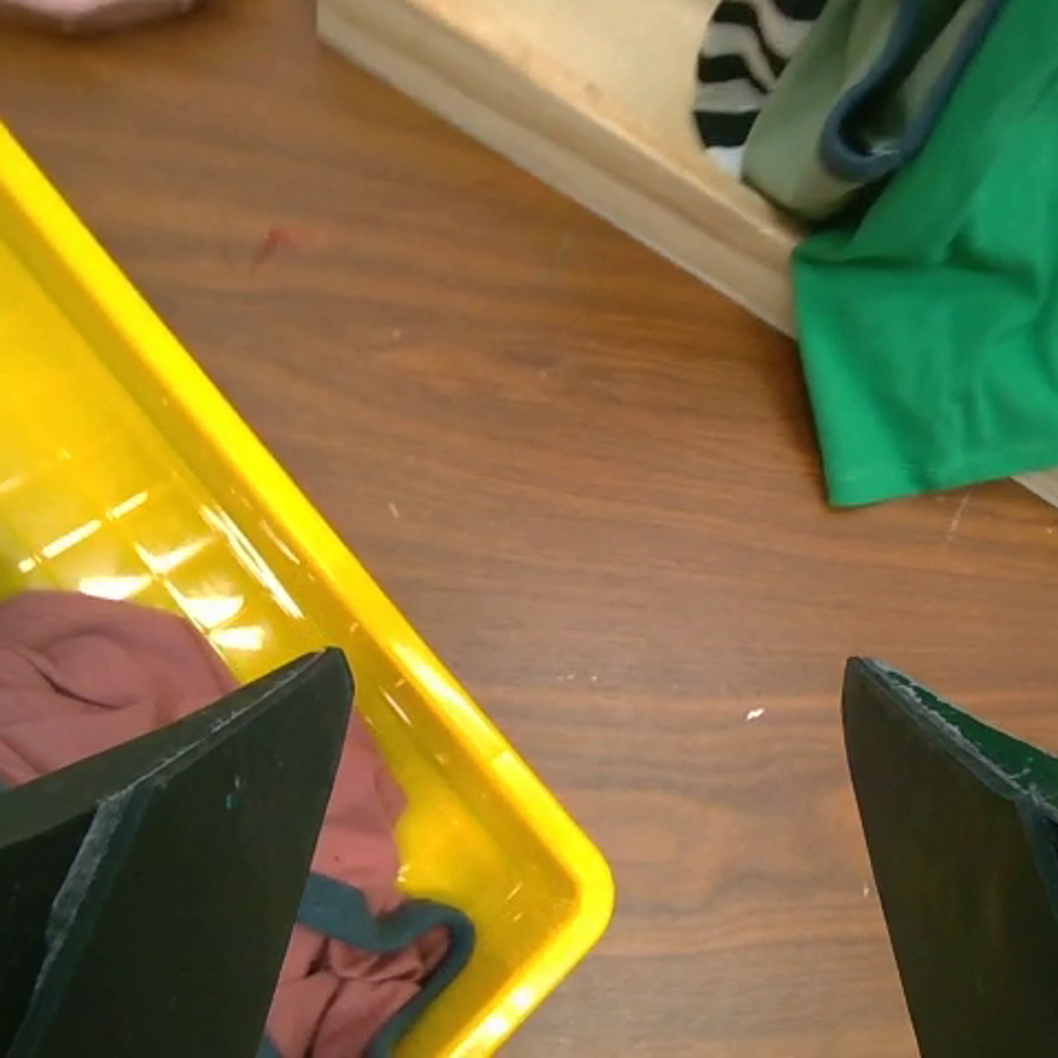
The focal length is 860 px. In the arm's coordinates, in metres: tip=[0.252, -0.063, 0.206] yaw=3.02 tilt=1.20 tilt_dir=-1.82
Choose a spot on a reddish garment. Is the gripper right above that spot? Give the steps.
Reddish garment: pixel (56, 677)
Going straight down, the gripper lands at: (470, 749)
Gap right in the picture ≈ -0.126 m
Gap up in the picture ≈ 0.021 m
Picture right, in the arm's axes = (cos(yaw), sin(yaw)) = (cos(3.02), sin(3.02)) = (-0.993, 0.121)
Picture up, in the arm's axes = (-sin(yaw), cos(yaw)) = (-0.121, -0.993)
Move = gap right × picture right + gap up × picture up = -0.126 × (-0.993, 0.121) + 0.021 × (-0.121, -0.993) = (0.123, -0.036) m
Target = tip + move = (0.252, -0.063) + (0.123, -0.036) = (0.375, -0.099) m
Distance to move = √(0.123² + (-0.036)²) = 0.128 m
Lined up (within 0.02 m)? 0.128 ≥ 0.02, so no
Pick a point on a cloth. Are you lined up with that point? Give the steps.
Cloth: pixel (986, 318)
Going straight down, the gripper lands at: (470, 749)
Gap right in the picture ≈ 0.222 m
Gap up in the picture ≈ 0.198 m
Picture right, in the arm's axes = (cos(yaw), sin(yaw)) = (cos(3.02), sin(3.02)) = (-0.993, 0.121)
Picture up, in the arm's axes = (-sin(yaw), cos(yaw)) = (-0.121, -0.993)
Move = gap right × picture right + gap up × picture up = 0.222 × (-0.993, 0.121) + 0.198 × (-0.121, -0.993) = (-0.244, -0.170) m
Target = tip + move = (0.252, -0.063) + (-0.244, -0.170) = (0.008, -0.233) m
Distance to move = √((-0.244)² + (-0.170)²) = 0.297 m
Lined up (within 0.02 m)? 0.297 ≥ 0.02, so no
